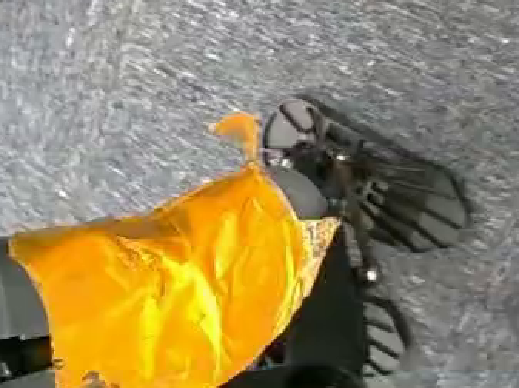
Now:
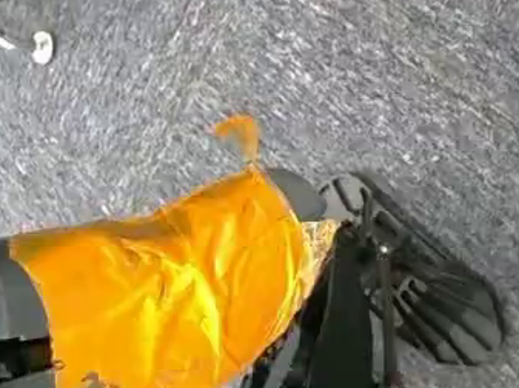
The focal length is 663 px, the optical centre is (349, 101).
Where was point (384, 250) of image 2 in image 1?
[341, 158]
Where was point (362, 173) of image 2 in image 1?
[305, 94]
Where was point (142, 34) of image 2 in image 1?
[58, 10]
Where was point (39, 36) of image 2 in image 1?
out of view
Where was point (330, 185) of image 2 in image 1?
[277, 112]
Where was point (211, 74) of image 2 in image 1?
[138, 34]
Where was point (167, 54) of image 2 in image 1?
[88, 24]
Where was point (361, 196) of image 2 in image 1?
[309, 115]
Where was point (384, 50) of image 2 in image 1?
out of view
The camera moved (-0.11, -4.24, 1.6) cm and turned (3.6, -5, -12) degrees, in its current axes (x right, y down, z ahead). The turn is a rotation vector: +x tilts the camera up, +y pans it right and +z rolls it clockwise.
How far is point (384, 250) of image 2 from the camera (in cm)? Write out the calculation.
In image 1: (341, 158)
Lens distortion: small
With the camera's turn undone = (341, 158) rotated by (-3.6, 5, 12) degrees = (383, 203)
Parallax in y = 203 − 250 = -47 px
Pixels from centre = 203 − 101 = 102 px
Depth = (focal length × move down − pixels from centre × move ahead) / parallax = (663 × (-4.24) − 102 × 1.6) / (-47) = (-2811.12 − 163.2) / (-47) = -2974.32 / (-47) = 63.3 cm
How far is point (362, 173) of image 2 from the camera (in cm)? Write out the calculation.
In image 1: (305, 94)
Lens distortion: small
With the camera's turn undone = (305, 94) rotated by (-3.6, 5, 12) degrees = (361, 132)
Parallax in y = 132 − 173 = -41 px
Pixels from centre = 132 − 101 = 31 px
Depth = (focal length × move down − pixels from centre × move ahead) / parallax = (663 × (-4.24) − 31 × 1.6) / (-41) = (-2811.12 − 49.6) / (-41) = -2860.72 / (-41) = 69.8 cm
